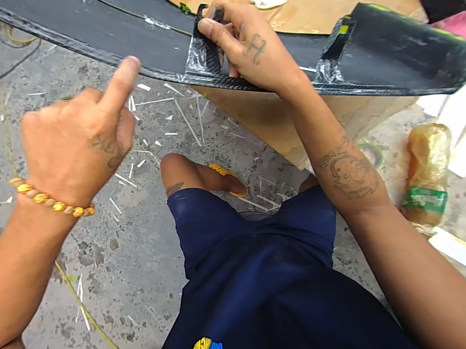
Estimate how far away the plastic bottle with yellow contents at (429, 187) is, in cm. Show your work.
Edge pixels: (438, 123), (426, 237)
Actual size ≈ 29.9 cm
Size in pixels = √((438 − 426)² + (237 − 123)²) = 115 px
Focal length ≈ 200 px
Distance from the camera = focal length × actual size ÷ size in pixels = 200 × 29.9 ÷ 115 = 52.0 cm
